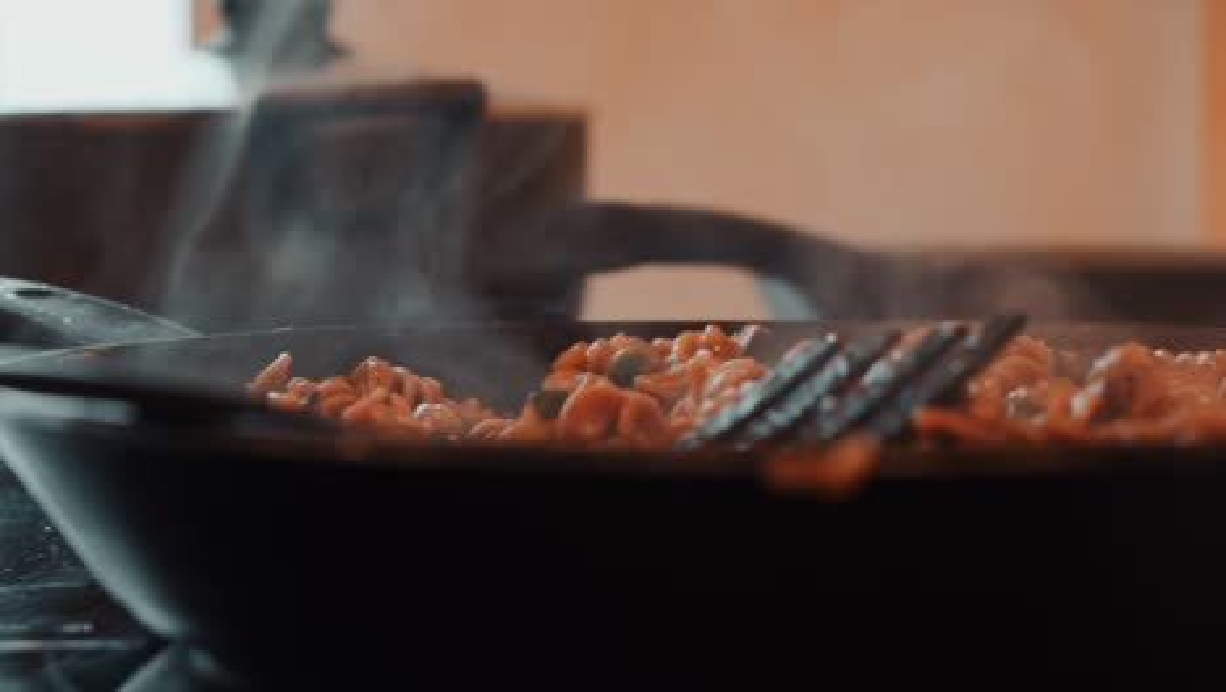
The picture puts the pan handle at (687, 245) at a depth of 732 millimeters.
